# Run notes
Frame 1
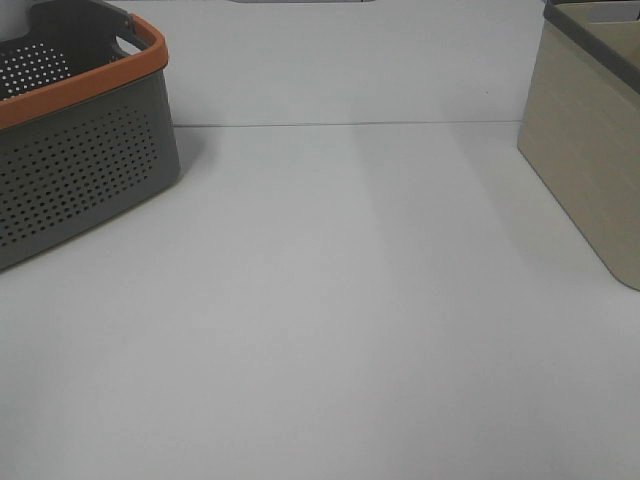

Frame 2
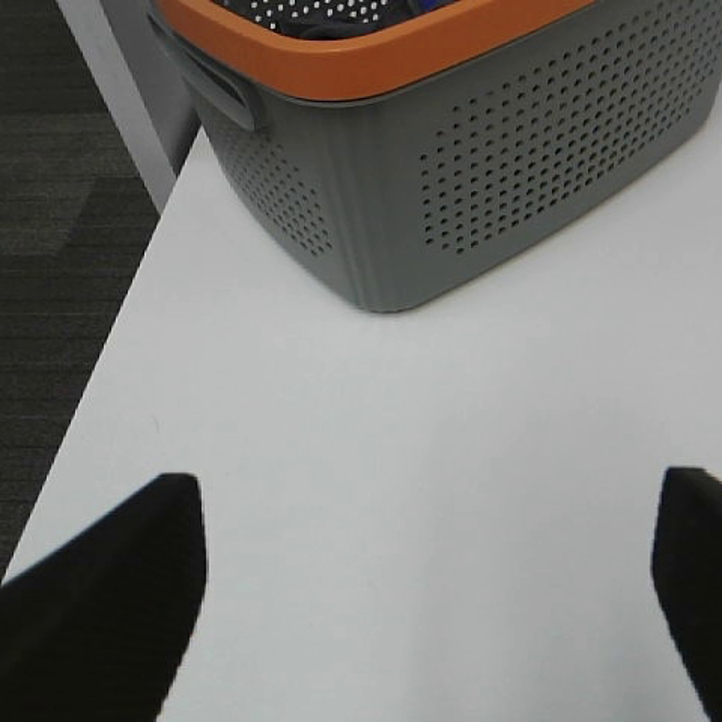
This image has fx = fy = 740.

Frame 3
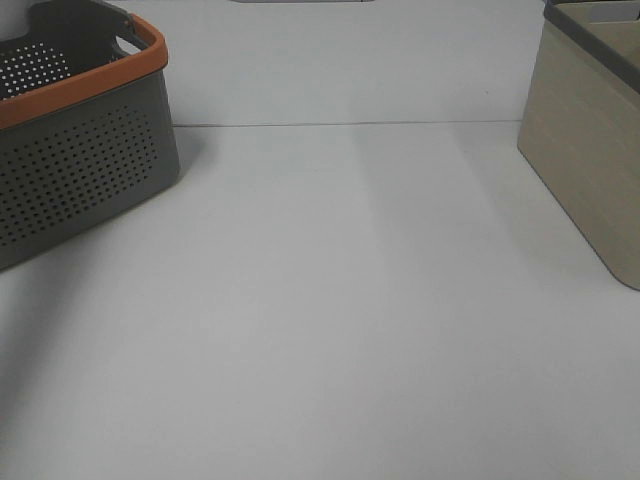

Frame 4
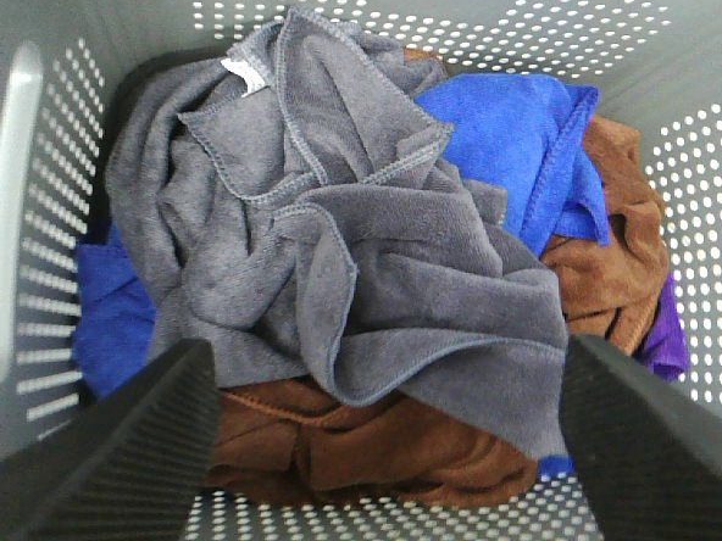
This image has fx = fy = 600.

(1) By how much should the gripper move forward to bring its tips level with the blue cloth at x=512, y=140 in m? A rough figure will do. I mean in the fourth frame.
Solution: about 0.24 m
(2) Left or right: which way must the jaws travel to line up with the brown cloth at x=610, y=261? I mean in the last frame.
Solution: right
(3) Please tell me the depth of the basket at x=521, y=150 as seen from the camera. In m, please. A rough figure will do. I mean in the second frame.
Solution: about 0.42 m
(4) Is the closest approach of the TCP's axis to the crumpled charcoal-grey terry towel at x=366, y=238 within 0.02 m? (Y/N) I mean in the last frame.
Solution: N
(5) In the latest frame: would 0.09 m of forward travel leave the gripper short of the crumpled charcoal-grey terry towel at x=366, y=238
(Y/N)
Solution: Y
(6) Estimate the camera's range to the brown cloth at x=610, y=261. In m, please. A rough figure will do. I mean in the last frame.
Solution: about 0.34 m
